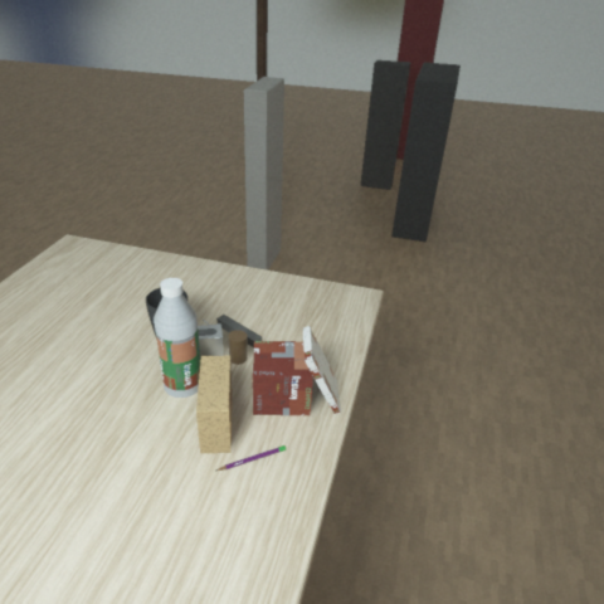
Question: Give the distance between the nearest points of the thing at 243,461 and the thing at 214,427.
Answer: ~1.9 cm

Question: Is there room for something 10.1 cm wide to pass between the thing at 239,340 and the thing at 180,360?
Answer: no

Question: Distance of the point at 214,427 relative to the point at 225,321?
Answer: ~28.5 cm

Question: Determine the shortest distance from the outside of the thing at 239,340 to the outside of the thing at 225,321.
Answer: ~2.2 cm

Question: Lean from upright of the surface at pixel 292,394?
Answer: ~0°

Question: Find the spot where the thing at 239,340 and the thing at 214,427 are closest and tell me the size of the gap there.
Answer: ~7.4 cm

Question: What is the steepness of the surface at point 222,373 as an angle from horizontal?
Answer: ~1°

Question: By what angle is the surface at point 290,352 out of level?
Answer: ~0°

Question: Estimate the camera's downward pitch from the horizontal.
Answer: ~35°

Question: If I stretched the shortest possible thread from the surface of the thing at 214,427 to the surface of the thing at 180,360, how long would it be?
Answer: ~1.6 cm

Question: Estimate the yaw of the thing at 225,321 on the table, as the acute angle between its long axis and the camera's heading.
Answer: ~52°

